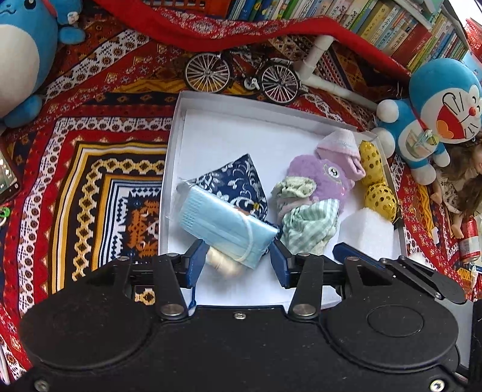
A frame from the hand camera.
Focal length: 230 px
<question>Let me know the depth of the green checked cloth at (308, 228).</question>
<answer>17.7 centimeters</answer>
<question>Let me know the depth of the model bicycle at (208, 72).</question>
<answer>27.4 centimeters</answer>
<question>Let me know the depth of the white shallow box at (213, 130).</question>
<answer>25.1 centimeters</answer>
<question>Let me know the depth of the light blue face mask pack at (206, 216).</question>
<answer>16.9 centimeters</answer>
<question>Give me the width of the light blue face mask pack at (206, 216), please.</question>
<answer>3.5 centimeters</answer>
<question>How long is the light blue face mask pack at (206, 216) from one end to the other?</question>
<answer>7.3 centimeters</answer>
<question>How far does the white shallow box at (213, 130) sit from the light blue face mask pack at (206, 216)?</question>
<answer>12.2 centimeters</answer>
